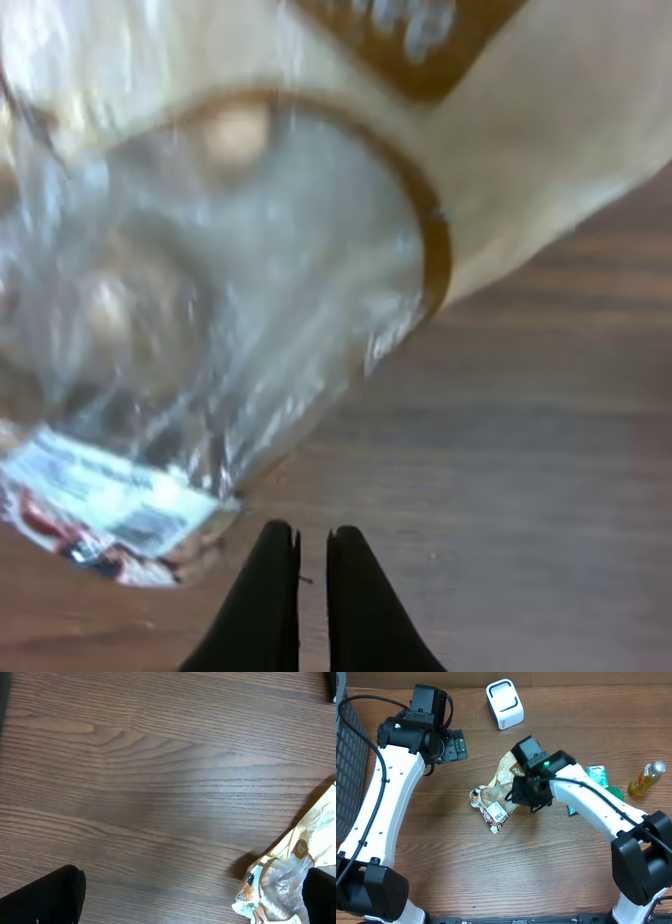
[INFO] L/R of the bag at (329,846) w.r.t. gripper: right
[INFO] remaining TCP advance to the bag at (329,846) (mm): 162
